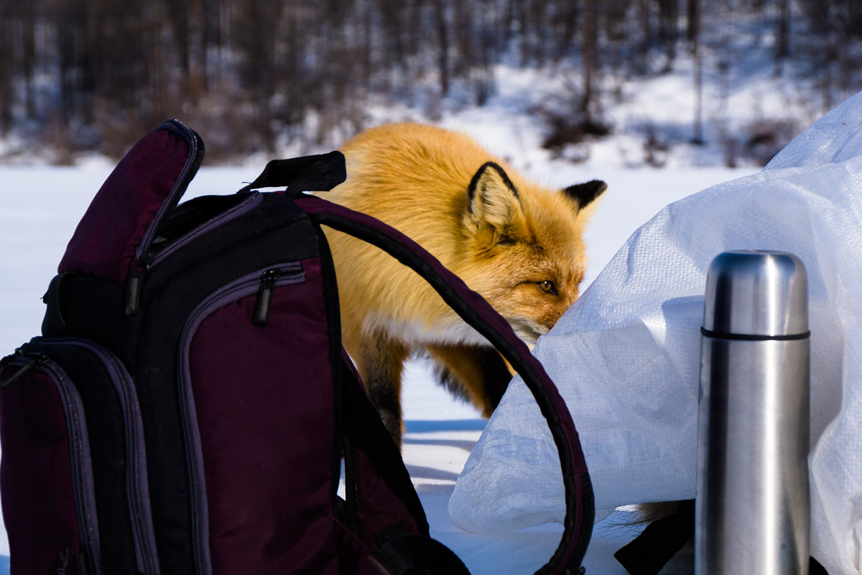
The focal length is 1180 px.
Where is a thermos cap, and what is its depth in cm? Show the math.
Pixel: (756, 294)
Opposite edges: (706, 293), (807, 295)
Size in pixels = √((807 − 706)² + (295 − 293)²) = 101 px
Physical size ≈ 6.9 cm
Distance = focal length × physical size ÷ size in pixels = 1180 × 6.9 ÷ 101 = 80.6 cm
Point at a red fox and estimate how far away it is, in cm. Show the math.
Pixel: (467, 242)
Opposite edges: (397, 444), (478, 144)
Size in pixels = √((478 − 397)² + (444 − 144)²) = 311 px
Physical size ≈ 36.4 cm
Distance = focal length × physical size ÷ size in pixels = 1180 × 36.4 ÷ 311 = 138.1 cm
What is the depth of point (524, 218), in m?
1.365
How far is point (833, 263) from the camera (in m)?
0.872
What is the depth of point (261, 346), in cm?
86.8
